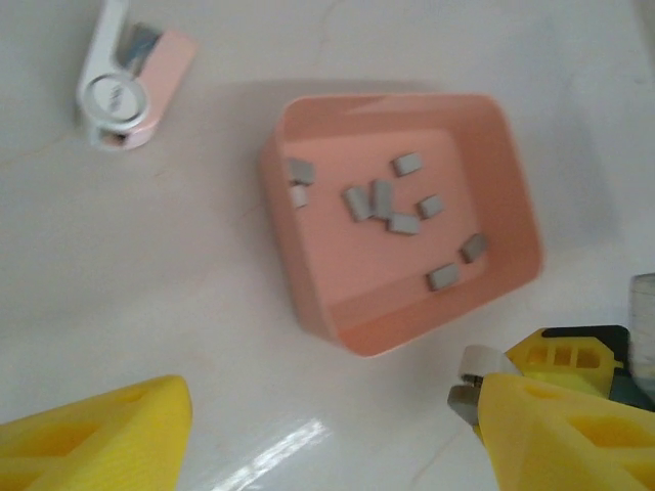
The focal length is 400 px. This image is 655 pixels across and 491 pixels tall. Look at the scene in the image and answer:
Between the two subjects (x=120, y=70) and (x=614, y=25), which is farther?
(x=614, y=25)

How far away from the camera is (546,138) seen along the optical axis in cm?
38.1

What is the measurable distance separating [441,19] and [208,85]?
21.7cm

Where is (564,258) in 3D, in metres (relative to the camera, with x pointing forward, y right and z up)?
(0.366, 0.216, -0.012)

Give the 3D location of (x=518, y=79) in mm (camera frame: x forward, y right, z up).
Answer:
(373, 178, 155)

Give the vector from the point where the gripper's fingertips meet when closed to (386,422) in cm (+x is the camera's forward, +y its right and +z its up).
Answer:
(14.7, 3.3, -7.2)

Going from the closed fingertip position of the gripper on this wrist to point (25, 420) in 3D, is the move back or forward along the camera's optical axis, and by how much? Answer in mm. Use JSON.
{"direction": "back", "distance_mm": 24}

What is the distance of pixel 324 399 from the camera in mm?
222

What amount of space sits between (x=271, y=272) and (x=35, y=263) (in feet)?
0.345

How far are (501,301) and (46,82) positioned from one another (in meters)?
0.315

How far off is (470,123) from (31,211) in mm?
269

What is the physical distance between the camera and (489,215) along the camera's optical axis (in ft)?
0.980

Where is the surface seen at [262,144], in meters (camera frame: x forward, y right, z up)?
(0.227, -0.037, 0.056)

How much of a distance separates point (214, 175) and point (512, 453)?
0.180 m

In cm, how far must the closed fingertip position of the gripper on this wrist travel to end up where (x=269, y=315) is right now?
12.4

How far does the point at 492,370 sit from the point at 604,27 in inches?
20.17

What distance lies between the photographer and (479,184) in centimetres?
30.0

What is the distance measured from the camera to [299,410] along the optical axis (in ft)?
0.701

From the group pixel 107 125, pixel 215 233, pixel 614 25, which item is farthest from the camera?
pixel 614 25

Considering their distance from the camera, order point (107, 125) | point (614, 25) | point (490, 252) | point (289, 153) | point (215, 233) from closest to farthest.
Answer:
point (107, 125)
point (215, 233)
point (289, 153)
point (490, 252)
point (614, 25)

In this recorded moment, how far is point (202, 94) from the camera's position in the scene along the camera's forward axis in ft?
0.699

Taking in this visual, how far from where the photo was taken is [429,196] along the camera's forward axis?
0.282 meters

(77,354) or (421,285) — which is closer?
(77,354)

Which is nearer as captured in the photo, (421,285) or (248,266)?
(248,266)

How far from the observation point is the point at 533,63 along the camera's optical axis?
15.41 inches

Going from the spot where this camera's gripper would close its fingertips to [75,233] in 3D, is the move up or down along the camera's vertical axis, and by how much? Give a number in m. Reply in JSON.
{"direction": "up", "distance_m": 0.040}

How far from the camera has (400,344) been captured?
200 mm
